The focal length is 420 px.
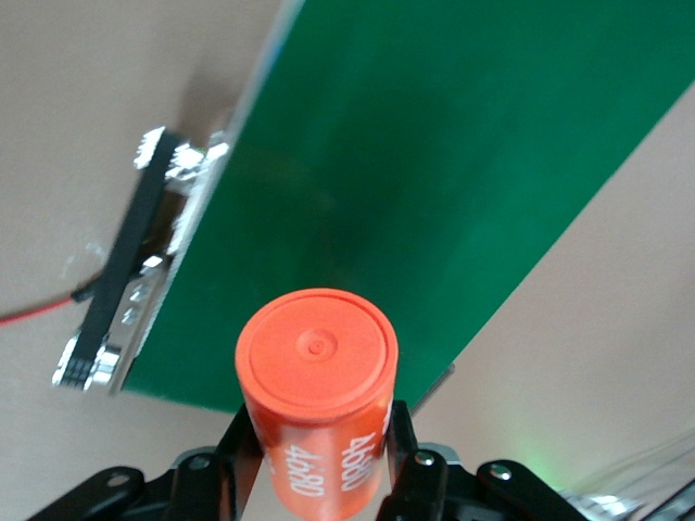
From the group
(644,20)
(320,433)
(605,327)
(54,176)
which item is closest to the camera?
(320,433)

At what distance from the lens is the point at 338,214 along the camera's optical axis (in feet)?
0.552

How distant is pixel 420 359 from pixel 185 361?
11.7cm

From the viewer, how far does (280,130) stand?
0.147 metres

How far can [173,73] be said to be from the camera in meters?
0.192

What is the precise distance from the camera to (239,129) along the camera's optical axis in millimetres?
145

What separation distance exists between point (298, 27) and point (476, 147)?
3.07 inches

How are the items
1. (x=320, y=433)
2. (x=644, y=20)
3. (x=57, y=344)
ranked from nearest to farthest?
(x=320, y=433)
(x=644, y=20)
(x=57, y=344)

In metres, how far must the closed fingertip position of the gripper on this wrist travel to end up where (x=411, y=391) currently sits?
0.083

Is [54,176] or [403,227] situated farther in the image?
[54,176]

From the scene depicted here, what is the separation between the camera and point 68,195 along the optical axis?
0.212 m

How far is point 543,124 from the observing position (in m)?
0.162

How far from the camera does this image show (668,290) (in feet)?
1.110

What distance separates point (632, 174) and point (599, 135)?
0.133 meters

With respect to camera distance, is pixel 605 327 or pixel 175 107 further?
pixel 605 327

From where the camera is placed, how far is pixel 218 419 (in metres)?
0.319

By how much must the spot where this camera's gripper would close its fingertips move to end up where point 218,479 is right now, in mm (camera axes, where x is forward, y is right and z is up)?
(-56, -24, 7)

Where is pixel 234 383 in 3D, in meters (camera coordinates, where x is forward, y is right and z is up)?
(0.210, -0.058, -0.059)

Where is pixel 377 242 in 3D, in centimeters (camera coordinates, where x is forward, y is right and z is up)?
(17.9, 1.1, 1.0)

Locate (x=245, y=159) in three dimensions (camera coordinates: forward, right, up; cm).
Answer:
(15.0, -3.8, 3.8)

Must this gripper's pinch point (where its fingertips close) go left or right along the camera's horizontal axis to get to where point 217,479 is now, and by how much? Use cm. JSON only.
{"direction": "left", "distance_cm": 2.4}

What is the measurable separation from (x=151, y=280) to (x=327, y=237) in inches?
3.03

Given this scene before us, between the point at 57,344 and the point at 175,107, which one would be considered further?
the point at 57,344

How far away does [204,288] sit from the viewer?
0.176 meters

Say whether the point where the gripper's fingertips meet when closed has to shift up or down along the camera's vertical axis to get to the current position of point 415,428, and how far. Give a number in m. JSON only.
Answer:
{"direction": "down", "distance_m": 0.082}

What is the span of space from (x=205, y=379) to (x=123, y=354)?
3.9cm

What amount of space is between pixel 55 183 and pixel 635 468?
626 mm
